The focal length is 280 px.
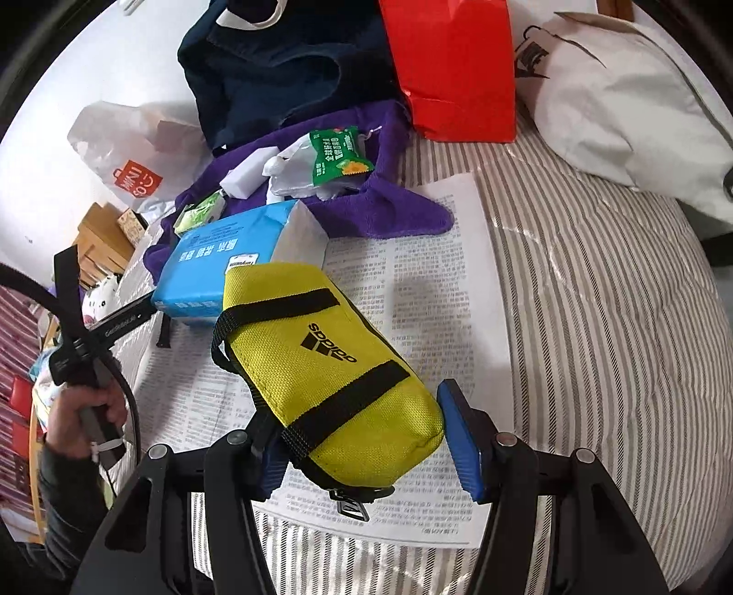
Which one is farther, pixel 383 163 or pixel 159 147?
pixel 159 147

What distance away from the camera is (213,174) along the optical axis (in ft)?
1.250

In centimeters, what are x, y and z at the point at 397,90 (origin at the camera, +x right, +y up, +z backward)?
(3.4, 29.5, -29.0)

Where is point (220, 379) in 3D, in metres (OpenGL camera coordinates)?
(-0.128, -0.057, -0.207)

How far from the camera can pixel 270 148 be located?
1.039 feet

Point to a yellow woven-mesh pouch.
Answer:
(330, 380)

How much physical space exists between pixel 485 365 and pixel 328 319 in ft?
0.316

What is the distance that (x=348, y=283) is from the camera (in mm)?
211

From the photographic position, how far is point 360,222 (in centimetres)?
21.3

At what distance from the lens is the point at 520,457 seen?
64 millimetres

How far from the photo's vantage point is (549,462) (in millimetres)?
65

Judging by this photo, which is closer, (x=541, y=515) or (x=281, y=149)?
(x=541, y=515)

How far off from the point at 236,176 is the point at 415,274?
274 mm

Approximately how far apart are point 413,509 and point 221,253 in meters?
0.210

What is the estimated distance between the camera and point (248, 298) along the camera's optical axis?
0.109 metres

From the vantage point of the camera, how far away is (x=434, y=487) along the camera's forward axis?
0.126 meters

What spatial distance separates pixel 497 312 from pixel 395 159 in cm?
17.8

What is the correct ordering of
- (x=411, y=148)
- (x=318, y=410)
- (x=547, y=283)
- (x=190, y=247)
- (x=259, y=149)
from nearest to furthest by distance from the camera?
(x=318, y=410)
(x=547, y=283)
(x=190, y=247)
(x=411, y=148)
(x=259, y=149)
